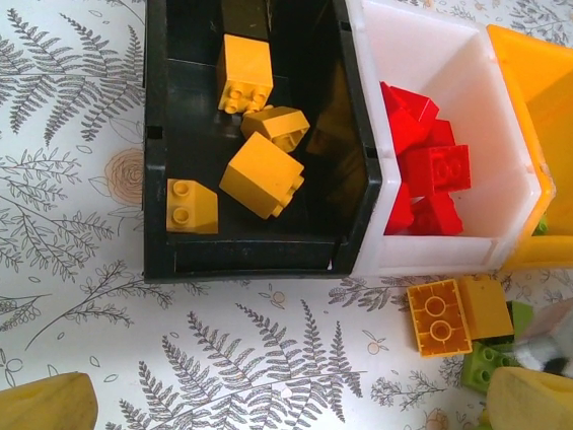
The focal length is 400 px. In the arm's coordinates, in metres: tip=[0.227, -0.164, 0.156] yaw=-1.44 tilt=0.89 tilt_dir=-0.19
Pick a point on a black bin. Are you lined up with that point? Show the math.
Black bin: at (159, 152)
Spot straight below the gripper: (197, 395)
Gap right in the picture ≈ -0.035 m
Gap up in the picture ≈ 0.098 m
Picture right, in the arm's axes = (cos(yaw), sin(yaw)) = (cos(-1.44), sin(-1.44)) = (0.130, -0.991)
Picture up, in the arm's axes = (-sin(yaw), cos(yaw)) = (0.991, 0.130)
Move = gap right · picture right + gap up · picture up = -0.035 · (0.130, -0.991) + 0.098 · (0.991, 0.130) = (0.093, 0.047) m
Goal = tip + move = (0.227, -0.164) + (0.093, 0.047) = (0.320, -0.117) m
Distance to move = √(0.093² + 0.047²) = 0.104 m
Lined up (within 0.02 m)? 0.104 ≥ 0.02, so no
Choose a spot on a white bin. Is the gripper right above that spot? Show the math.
White bin: at (432, 61)
Spot straight below the gripper: (197, 395)
Gap right in the picture ≈ 0.159 m
Gap up in the picture ≈ 0.242 m
Picture right, in the arm's axes = (cos(yaw), sin(yaw)) = (cos(-1.44), sin(-1.44)) = (0.130, -0.991)
Picture up, in the arm's axes = (-sin(yaw), cos(yaw)) = (0.991, 0.130)
Move = gap right · picture right + gap up · picture up = 0.159 · (0.130, -0.991) + 0.242 · (0.991, 0.130) = (0.260, -0.126) m
Goal = tip + move = (0.227, -0.164) + (0.260, -0.126) = (0.487, -0.290) m
Distance to move = √(0.260² + (-0.126)²) = 0.289 m
Lined up (within 0.02 m)? 0.289 ≥ 0.02, so no
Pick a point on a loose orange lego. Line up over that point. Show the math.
Loose orange lego: at (452, 317)
Spot straight below the gripper: (197, 395)
Gap right in the picture ≈ 0.159 m
Gap up in the picture ≈ 0.046 m
Picture right, in the arm's axes = (cos(yaw), sin(yaw)) = (cos(-1.44), sin(-1.44)) = (0.130, -0.991)
Picture up, in the arm's axes = (-sin(yaw), cos(yaw)) = (0.991, 0.130)
Move = gap right · picture right + gap up · picture up = 0.159 · (0.130, -0.991) + 0.046 · (0.991, 0.130) = (0.066, -0.152) m
Goal = tip + move = (0.227, -0.164) + (0.066, -0.152) = (0.293, -0.316) m
Distance to move = √(0.066² + (-0.152)²) = 0.166 m
Lined up before the move (within 0.02 m)? 0.166 ≥ 0.02, so no
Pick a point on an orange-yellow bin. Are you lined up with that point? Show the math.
Orange-yellow bin: at (564, 122)
Spot straight below the gripper: (197, 395)
Gap right in the picture ≈ 0.299 m
Gap up in the picture ≈ 0.222 m
Picture right, in the arm's axes = (cos(yaw), sin(yaw)) = (cos(-1.44), sin(-1.44)) = (0.130, -0.991)
Picture up, in the arm's axes = (-sin(yaw), cos(yaw)) = (0.991, 0.130)
Move = gap right · picture right + gap up · picture up = 0.299 · (0.130, -0.991) + 0.222 · (0.991, 0.130) = (0.259, -0.267) m
Goal = tip + move = (0.227, -0.164) + (0.259, -0.267) = (0.486, -0.431) m
Distance to move = √(0.259² + (-0.267)²) = 0.372 m
Lined up (within 0.02 m)? 0.372 ≥ 0.02, so no
